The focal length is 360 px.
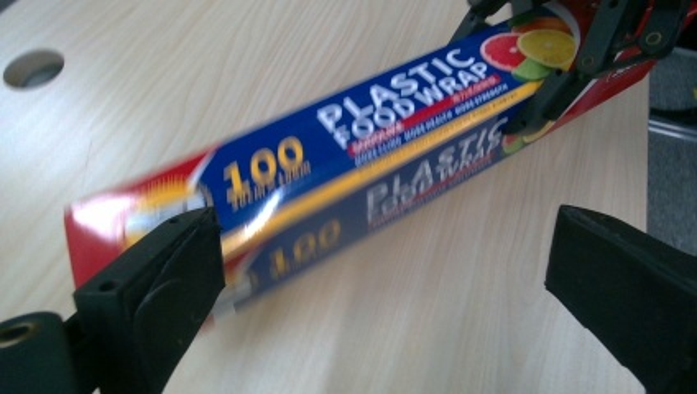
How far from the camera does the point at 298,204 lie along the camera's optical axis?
14.5cm

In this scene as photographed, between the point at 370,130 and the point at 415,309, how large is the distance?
12.5 cm

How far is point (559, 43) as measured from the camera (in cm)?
18.6

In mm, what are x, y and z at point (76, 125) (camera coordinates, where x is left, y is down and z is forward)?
(219, -58, 285)

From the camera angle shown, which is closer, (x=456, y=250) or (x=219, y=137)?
(x=456, y=250)

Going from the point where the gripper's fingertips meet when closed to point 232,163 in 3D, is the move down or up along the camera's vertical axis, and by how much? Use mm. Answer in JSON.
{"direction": "up", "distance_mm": 22}

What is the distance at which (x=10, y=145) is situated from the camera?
0.904 feet

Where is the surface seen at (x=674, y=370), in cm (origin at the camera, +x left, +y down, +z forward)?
(-5.7, 3.0, 6.2)

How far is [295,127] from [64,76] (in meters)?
0.28

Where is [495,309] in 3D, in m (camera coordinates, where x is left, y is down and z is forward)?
(-0.093, 0.071, 0.226)

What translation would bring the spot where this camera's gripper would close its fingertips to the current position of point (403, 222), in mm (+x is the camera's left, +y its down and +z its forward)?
(-29, 10, 138)

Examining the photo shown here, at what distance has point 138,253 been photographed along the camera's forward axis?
0.07 metres

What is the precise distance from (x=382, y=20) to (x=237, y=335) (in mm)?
304

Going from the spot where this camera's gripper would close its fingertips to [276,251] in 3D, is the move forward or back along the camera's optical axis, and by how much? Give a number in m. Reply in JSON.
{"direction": "forward", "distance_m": 0.041}

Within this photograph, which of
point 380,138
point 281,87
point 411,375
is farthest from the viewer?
point 281,87

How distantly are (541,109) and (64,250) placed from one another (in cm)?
30.5

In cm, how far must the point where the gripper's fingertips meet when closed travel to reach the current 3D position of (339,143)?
5.3

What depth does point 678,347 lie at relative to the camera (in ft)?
0.20

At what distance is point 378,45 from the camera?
1.082 ft

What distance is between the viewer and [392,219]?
19.2 cm

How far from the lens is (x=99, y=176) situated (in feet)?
0.87

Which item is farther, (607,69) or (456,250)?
(456,250)

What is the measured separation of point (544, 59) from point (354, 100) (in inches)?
3.97

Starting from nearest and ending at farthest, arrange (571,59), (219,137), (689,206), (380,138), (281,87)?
(380,138)
(571,59)
(219,137)
(281,87)
(689,206)

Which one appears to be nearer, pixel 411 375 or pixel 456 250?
pixel 411 375

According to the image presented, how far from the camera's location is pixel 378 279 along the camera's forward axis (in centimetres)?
23.3

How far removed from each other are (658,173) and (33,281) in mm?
1418
